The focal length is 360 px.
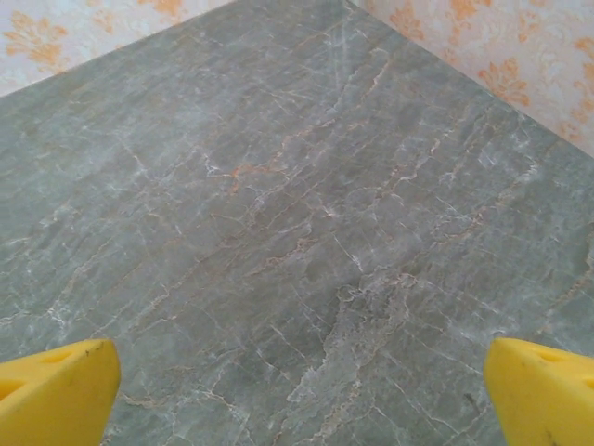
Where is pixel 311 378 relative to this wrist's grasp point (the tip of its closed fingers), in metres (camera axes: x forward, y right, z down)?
(0.095, 0.005, 0.048)

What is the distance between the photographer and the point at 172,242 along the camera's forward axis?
24.9 cm

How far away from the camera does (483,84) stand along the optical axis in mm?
348

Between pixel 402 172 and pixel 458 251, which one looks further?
pixel 402 172

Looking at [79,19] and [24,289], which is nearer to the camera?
[24,289]

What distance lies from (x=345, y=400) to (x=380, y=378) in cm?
2.0

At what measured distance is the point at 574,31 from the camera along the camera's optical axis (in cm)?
25.5

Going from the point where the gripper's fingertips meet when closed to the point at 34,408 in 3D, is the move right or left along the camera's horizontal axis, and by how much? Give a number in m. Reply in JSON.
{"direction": "left", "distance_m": 0.049}

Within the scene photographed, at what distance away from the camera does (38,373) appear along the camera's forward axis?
72 mm

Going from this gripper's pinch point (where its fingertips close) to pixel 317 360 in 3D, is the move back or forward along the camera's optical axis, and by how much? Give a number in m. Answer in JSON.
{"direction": "forward", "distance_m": 0.100}

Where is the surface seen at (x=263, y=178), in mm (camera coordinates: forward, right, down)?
(270, -28, -31)

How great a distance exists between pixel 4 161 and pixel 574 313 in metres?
0.447

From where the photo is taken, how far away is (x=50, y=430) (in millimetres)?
70

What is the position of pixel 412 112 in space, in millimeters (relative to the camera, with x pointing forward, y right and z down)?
(288, 89, -85)

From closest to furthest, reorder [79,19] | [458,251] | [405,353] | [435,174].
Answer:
[405,353] < [458,251] < [435,174] < [79,19]

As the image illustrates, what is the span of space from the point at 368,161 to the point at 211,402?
0.610ft

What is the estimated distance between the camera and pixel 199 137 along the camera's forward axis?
0.306 metres

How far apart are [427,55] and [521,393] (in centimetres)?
31.7

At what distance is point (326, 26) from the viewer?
378mm

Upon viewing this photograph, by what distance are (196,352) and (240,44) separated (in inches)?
12.41

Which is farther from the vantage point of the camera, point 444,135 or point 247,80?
point 247,80

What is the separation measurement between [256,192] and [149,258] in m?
0.086

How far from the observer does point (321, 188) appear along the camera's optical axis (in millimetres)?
258

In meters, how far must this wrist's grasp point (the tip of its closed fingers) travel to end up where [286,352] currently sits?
0.111

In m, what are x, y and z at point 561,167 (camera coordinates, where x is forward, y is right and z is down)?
(0.240, 0.174, -0.035)

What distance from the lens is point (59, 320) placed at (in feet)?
0.748

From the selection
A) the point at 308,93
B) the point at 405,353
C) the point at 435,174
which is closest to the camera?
the point at 405,353
